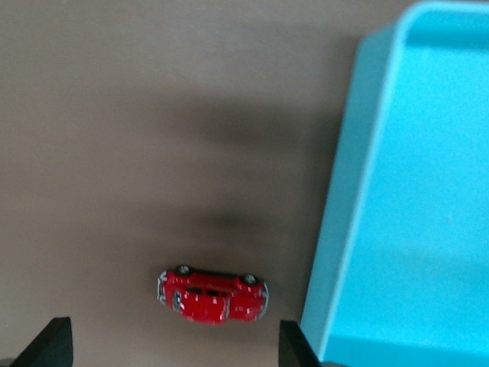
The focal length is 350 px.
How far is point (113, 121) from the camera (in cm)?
32.9
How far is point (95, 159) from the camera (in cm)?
34.4
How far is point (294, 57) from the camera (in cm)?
29.3
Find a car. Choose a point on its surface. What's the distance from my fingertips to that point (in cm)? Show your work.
Where the fingertips would meet: at (178, 329), depth ≈ 16.4 cm
Car: at (209, 297), depth ≈ 34.7 cm
Ahead = object depth − fingertip depth = 34.7 − 16.4 = 18.3 cm
Right of the fingertips ≈ 1.8 cm
Down from the fingertips ≈ 3.5 cm
Straight-line distance = √(ahead² + right² + down²) = √(18.3² + 1.8² + 3.5²) = 18.7 cm
